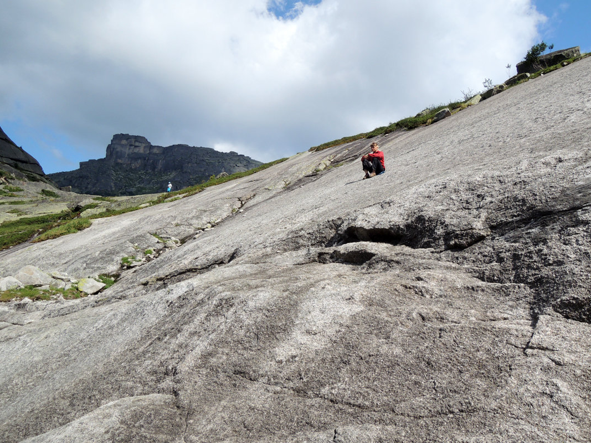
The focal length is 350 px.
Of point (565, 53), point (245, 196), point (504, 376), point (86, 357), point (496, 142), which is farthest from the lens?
point (565, 53)

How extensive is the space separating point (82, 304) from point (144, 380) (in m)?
7.71

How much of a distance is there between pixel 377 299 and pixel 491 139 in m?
9.35

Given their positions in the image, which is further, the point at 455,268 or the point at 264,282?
the point at 264,282

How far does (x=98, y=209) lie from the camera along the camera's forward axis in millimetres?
34869

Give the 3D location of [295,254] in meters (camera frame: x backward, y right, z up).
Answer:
(-9.25, 0.01, -0.88)

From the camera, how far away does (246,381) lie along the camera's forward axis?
4879mm

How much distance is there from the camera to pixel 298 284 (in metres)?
6.69

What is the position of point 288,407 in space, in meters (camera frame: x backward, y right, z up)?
(-4.22, -0.08, -2.27)

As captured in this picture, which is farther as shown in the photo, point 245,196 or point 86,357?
point 245,196

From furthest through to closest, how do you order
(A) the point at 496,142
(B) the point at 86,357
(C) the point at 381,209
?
(A) the point at 496,142
(C) the point at 381,209
(B) the point at 86,357

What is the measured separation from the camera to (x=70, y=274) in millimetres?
17056

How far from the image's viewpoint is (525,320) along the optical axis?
4326mm

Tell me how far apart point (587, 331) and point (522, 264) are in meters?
1.49

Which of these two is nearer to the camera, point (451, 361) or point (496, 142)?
point (451, 361)

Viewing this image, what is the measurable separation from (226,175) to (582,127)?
45082 millimetres

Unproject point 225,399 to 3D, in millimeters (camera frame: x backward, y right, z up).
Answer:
(-4654, -925, -2374)

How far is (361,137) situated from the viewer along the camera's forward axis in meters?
39.2

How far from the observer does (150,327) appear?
24.2 ft

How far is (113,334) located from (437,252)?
7.13 m

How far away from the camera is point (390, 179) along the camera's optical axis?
12728 mm

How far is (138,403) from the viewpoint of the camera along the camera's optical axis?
4924mm

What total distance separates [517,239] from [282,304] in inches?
163
